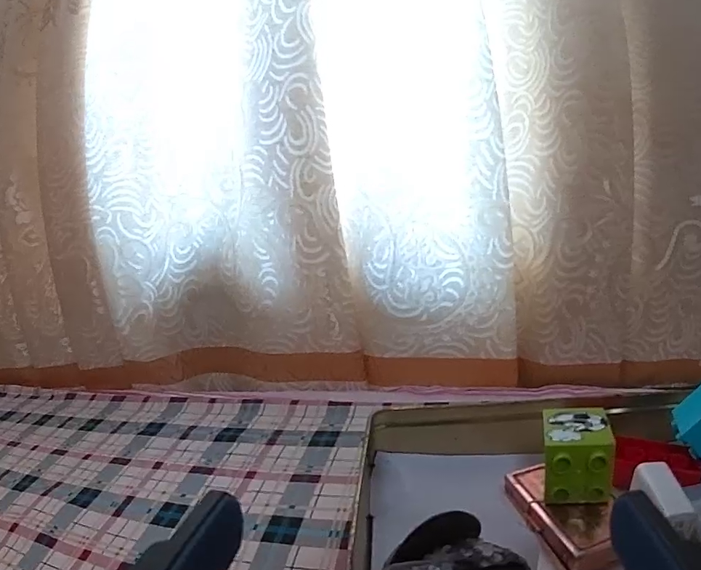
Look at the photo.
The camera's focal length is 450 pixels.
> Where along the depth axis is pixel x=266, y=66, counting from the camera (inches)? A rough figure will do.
Approx. 14 in
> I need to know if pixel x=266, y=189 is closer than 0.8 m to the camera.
Yes
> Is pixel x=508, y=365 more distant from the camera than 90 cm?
No
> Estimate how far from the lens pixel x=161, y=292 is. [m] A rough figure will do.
Approx. 0.44 m
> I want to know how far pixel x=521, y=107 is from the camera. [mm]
Approx. 353 mm
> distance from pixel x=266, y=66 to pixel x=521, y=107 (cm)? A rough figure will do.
Approx. 22 cm
